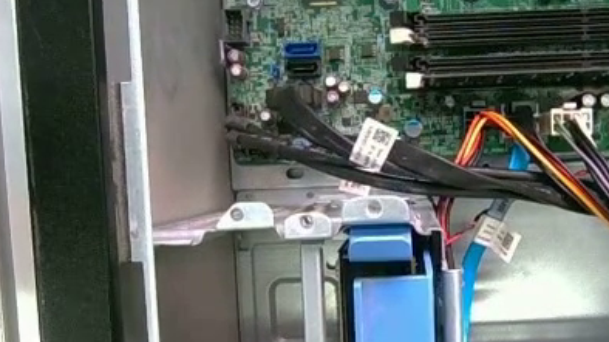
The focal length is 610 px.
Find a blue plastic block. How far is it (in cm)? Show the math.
Position in the image: (393, 307)
Endpoints: (354, 316), (433, 313)
Apparent size = sqrt((433 - 354)**2 + (316 - 313)**2) = 79 px
Actual size ~ 2.1 cm
Depth = focal length * actual size / apparent size = 610 * 2.1 / 79 = 16.2 cm
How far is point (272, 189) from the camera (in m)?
0.307
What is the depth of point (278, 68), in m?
0.294
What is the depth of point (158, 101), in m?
0.207
